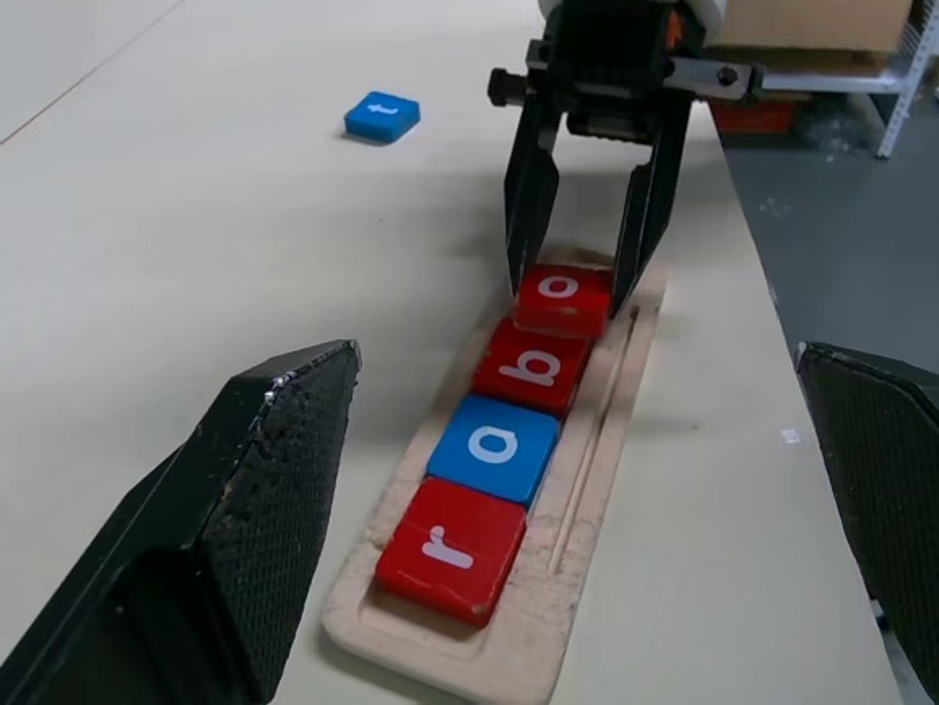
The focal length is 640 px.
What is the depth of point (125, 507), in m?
0.061
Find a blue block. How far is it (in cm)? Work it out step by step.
Position in the image: (496, 445)
Endpoints: (445, 431), (547, 464)
Apparent size = sqrt((547 - 445)^2 + (464 - 431)^2) = 107 px
True size ≈ 3.2 cm
Depth = focal length * true size / apparent size = 640 * 3.2 / 107 = 19.1 cm
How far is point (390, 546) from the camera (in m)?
0.165
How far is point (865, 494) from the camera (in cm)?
8.4
